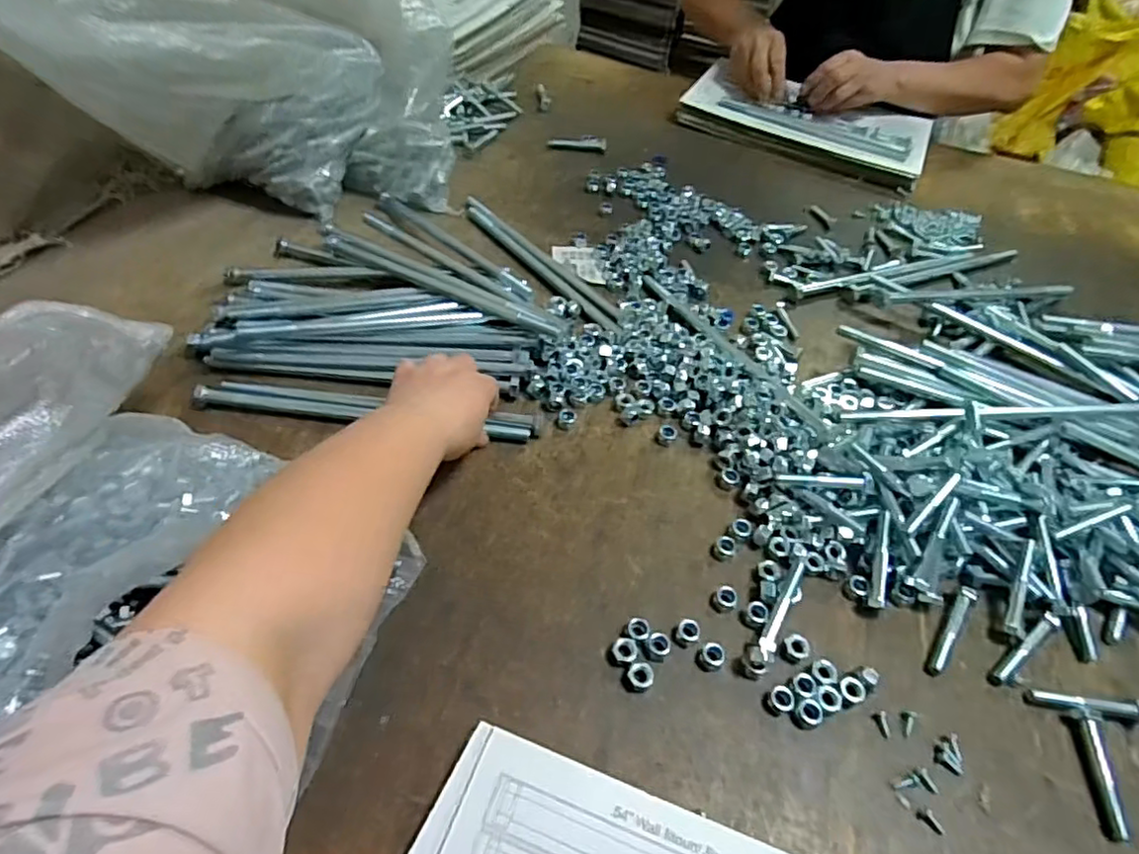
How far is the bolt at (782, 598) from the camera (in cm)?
43.1
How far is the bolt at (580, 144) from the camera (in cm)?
84.9
